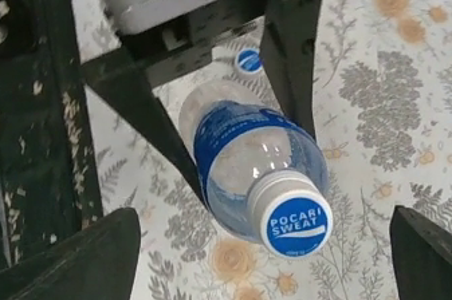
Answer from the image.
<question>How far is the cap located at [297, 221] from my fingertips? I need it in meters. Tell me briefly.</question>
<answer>The gap is 0.054 metres.</answer>
